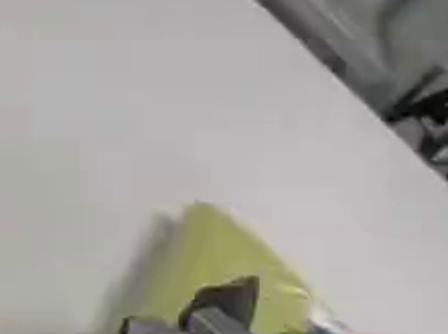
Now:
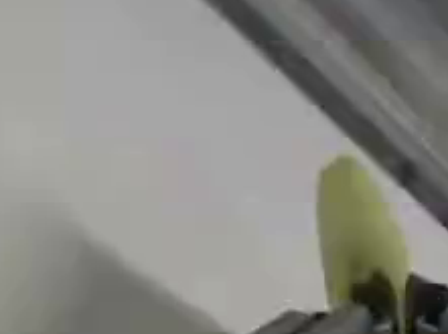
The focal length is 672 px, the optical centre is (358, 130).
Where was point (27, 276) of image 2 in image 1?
out of view
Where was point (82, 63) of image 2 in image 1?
out of view
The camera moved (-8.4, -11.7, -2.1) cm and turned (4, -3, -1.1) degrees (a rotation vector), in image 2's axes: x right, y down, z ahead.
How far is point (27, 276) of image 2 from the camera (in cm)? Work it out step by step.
In image 1: out of view, so can't triangulate
Estimated depth ~ 25.0 cm
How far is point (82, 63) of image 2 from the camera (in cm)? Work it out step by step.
In image 1: out of view, so can't triangulate
Estimated depth ~ 37.7 cm
